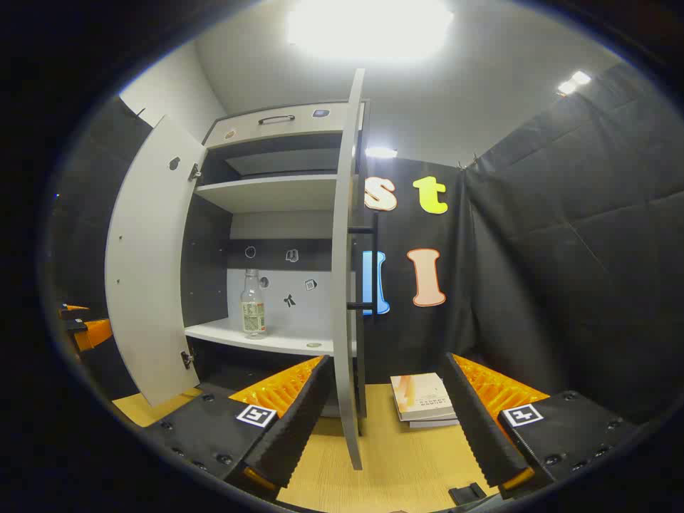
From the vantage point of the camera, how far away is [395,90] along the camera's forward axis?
4.423ft

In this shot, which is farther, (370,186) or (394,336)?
(370,186)

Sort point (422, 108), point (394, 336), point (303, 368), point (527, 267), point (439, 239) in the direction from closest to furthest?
point (303, 368), point (527, 267), point (394, 336), point (439, 239), point (422, 108)

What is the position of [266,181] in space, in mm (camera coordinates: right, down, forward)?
(-218, -232, 574)

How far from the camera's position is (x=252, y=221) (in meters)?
0.84

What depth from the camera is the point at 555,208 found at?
1.735ft

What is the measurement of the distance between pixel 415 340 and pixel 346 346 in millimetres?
886

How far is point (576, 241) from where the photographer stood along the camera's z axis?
1.439 feet

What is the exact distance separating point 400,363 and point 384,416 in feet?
1.35

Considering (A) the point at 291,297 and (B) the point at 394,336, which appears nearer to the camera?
(A) the point at 291,297

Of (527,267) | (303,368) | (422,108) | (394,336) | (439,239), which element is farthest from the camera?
(422,108)

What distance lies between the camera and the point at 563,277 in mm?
492

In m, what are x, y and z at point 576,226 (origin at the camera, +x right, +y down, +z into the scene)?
(0.757, -0.127, 0.437)

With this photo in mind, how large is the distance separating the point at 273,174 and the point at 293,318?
0.63 metres

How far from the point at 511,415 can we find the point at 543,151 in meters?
1.06

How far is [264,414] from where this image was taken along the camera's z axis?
6.8cm

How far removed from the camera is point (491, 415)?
0.06m

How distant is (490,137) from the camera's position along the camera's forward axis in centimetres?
112.6

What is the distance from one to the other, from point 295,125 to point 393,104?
1281 millimetres

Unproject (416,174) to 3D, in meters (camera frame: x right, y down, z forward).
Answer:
(0.423, -0.557, 1.213)

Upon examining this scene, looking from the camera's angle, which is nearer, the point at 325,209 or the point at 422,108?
the point at 325,209

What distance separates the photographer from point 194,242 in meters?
0.62

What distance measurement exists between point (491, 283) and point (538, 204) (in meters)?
0.48
